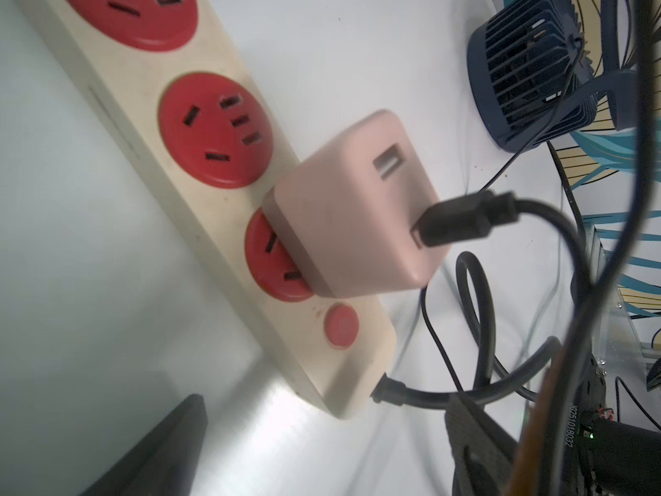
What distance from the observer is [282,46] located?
0.483 feet

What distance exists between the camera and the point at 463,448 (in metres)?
0.085

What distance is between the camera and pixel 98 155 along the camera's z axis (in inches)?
3.78

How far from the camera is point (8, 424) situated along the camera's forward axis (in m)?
0.077

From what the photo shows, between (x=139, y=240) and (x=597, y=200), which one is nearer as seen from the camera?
(x=139, y=240)

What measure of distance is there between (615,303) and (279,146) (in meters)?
0.620

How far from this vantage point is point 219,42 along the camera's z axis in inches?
3.80

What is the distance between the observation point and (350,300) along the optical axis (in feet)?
0.385

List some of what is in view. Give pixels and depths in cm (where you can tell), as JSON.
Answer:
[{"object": "black USB cable", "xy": [465, 215]}, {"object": "pink adapter", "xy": [357, 206], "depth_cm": 6.5}]

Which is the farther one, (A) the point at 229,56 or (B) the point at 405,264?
(A) the point at 229,56

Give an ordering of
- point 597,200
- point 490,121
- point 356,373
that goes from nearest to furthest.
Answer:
1. point 356,373
2. point 490,121
3. point 597,200

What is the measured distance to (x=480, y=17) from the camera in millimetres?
300

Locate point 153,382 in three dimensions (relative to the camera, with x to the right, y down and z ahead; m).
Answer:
(-0.063, 0.045, 0.098)

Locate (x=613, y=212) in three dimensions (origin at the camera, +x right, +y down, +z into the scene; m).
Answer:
(0.435, -0.051, 0.436)

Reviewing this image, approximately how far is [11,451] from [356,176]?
11.9cm

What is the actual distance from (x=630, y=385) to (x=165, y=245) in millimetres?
672

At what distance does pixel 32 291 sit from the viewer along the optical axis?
83 mm
